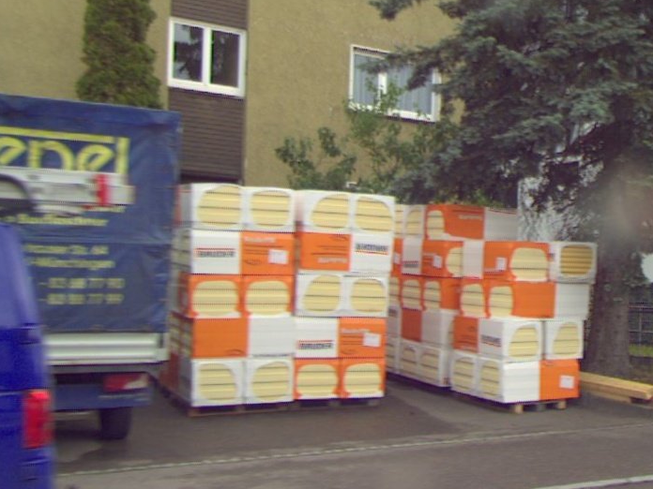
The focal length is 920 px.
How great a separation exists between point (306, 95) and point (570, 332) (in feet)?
30.4

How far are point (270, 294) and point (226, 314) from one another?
0.57 meters

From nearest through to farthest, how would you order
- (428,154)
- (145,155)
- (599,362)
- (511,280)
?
(145,155) → (511,280) → (599,362) → (428,154)

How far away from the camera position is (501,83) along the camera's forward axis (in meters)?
13.2

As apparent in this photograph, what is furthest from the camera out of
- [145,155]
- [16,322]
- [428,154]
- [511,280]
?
[428,154]

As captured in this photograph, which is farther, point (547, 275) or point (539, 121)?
point (547, 275)

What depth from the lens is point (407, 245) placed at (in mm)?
13317

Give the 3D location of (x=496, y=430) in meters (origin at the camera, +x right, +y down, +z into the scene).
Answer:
(1.78, 1.86, 9.38)

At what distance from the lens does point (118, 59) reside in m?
15.6

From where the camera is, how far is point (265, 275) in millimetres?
10845

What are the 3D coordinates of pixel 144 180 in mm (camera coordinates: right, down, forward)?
(-1548, -529, 8251)

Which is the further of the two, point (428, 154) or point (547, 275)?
point (428, 154)

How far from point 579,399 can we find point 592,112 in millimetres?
3514

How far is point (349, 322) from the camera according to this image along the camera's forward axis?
37.2 ft

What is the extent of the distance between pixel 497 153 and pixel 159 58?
831 cm

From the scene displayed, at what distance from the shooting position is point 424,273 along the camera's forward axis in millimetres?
12863

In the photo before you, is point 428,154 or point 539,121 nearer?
point 539,121

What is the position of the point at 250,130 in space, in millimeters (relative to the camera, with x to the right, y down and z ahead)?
(-1441, -2166, 18676)

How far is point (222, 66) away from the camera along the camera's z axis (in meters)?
19.7

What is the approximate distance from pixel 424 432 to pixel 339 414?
1662 millimetres

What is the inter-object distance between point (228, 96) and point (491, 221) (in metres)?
7.52

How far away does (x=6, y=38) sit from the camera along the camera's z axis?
664 inches

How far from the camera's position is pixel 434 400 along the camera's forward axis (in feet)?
37.2
